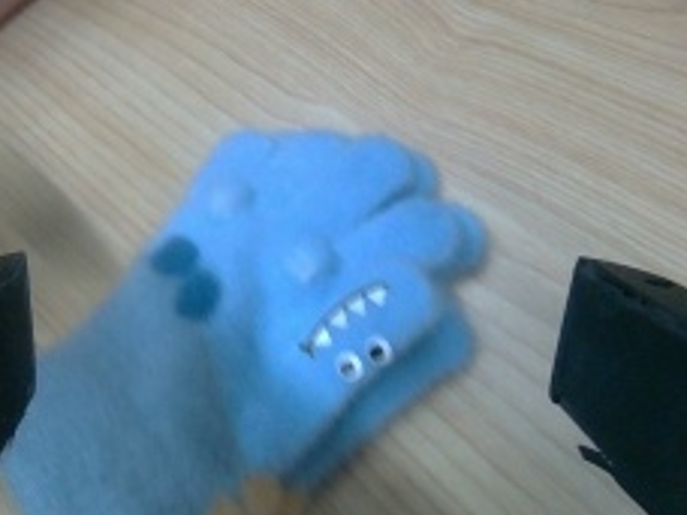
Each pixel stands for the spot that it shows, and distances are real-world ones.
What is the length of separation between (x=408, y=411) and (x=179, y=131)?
0.395ft

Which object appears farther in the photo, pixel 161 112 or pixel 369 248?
pixel 161 112

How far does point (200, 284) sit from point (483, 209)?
0.268ft

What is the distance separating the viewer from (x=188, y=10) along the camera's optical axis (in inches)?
9.78

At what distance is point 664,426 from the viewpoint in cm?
8.3

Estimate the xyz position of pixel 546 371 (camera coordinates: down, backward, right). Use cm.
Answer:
(2.8, -16.8, 4.8)

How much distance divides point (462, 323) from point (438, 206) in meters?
0.03

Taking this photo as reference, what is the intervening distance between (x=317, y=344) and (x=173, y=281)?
0.04 m

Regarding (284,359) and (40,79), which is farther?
(40,79)

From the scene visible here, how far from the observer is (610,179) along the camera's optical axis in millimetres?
192

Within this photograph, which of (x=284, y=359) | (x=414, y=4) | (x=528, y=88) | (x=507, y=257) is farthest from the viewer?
(x=414, y=4)

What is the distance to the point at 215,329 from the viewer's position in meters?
0.16

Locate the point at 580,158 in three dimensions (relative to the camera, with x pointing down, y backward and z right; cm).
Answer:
(-2.8, -19.7, 6.4)

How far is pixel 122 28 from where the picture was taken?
248 millimetres

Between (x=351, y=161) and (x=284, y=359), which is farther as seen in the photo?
(x=351, y=161)

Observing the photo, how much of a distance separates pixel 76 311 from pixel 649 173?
0.17 meters

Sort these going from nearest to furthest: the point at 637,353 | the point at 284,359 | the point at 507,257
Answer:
the point at 637,353 < the point at 284,359 < the point at 507,257

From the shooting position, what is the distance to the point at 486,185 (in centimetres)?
19.5

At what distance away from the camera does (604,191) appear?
0.19 metres

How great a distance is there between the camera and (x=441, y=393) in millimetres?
167

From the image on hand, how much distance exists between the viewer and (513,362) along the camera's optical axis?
0.555 ft

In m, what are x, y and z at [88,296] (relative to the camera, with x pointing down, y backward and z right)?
(0.012, -0.190, -0.077)

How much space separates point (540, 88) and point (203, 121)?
106 millimetres
